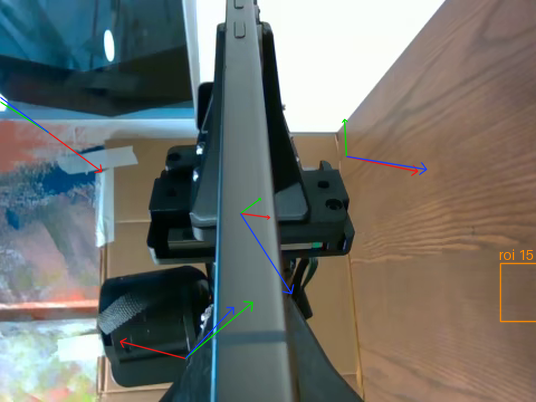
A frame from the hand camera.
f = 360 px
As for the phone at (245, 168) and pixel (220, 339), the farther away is the phone at (245, 168).
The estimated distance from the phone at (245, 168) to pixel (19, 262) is 864 mm.
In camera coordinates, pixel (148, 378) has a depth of 222 mm.
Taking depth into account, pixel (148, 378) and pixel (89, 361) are 648 mm apart.
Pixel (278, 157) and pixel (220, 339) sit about 95 mm from each other.
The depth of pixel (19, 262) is 751 mm.
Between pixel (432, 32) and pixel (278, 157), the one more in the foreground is pixel (278, 157).
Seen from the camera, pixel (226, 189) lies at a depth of 86 mm.
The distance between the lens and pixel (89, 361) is 743 mm.
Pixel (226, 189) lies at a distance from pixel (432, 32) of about 599 mm.
